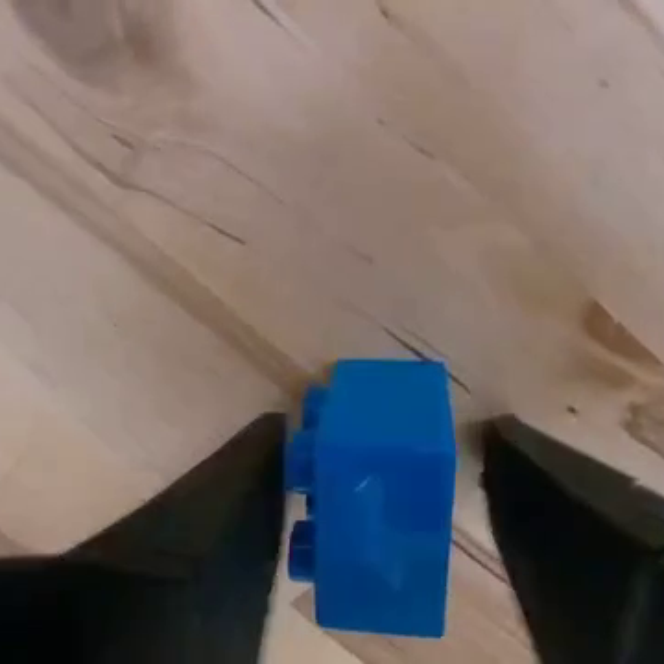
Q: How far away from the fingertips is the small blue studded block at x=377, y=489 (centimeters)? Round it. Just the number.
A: 2
